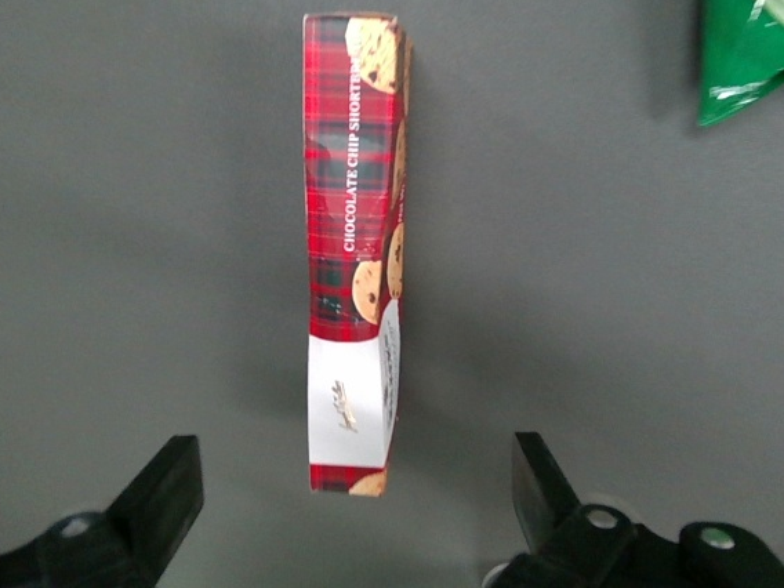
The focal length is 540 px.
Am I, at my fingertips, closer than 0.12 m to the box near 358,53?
No.

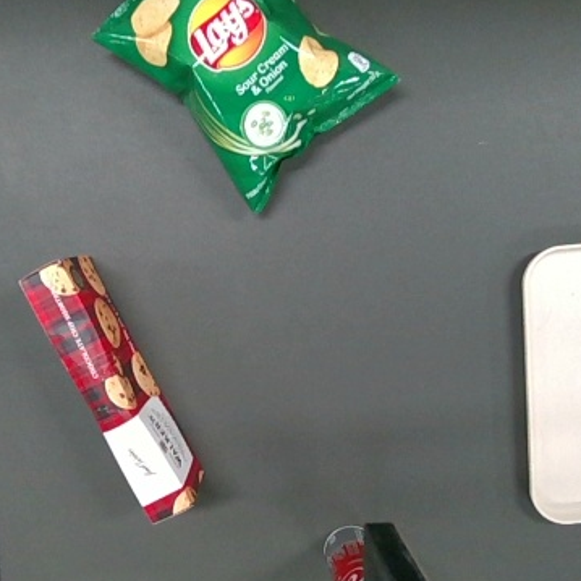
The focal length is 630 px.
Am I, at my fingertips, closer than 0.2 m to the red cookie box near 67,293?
No.

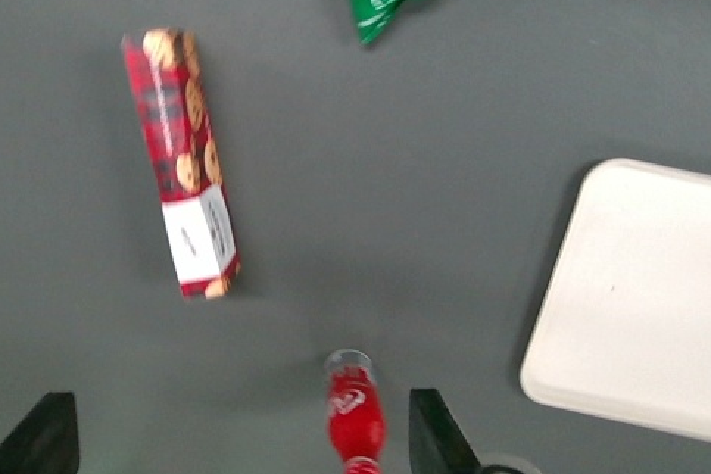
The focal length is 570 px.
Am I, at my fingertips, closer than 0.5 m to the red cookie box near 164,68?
Yes.

